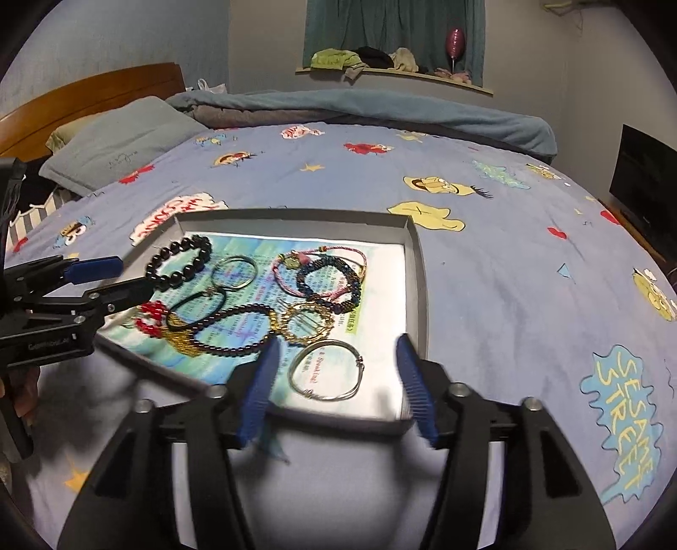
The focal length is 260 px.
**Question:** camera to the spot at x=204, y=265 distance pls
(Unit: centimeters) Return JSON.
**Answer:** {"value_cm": 24.9}

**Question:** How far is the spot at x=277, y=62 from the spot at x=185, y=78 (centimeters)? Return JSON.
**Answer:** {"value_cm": 80.5}

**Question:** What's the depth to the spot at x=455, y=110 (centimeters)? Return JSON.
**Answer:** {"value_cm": 79.9}

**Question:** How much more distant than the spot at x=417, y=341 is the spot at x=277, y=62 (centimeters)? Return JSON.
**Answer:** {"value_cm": 145.9}

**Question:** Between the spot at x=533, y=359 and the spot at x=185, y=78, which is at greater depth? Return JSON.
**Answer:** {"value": "spot at x=185, y=78"}

